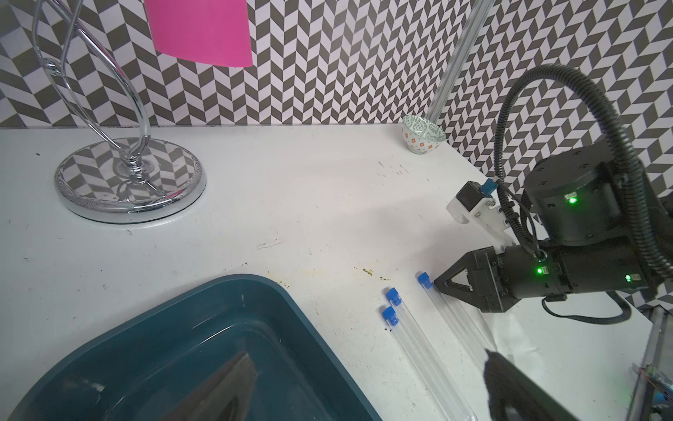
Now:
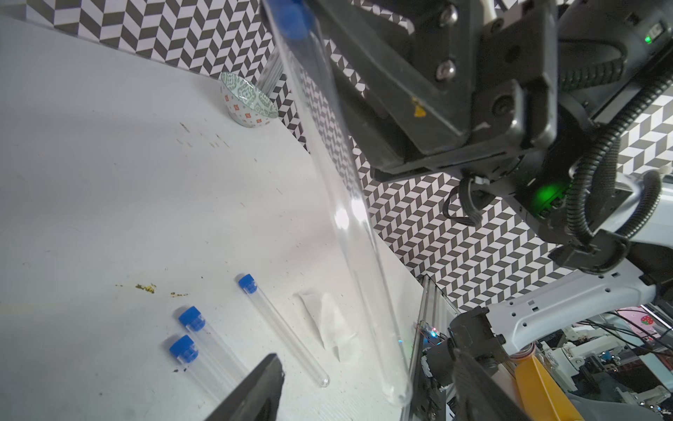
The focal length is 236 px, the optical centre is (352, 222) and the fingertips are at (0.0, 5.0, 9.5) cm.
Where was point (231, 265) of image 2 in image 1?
[414, 263]
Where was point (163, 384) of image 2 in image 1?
[379, 335]
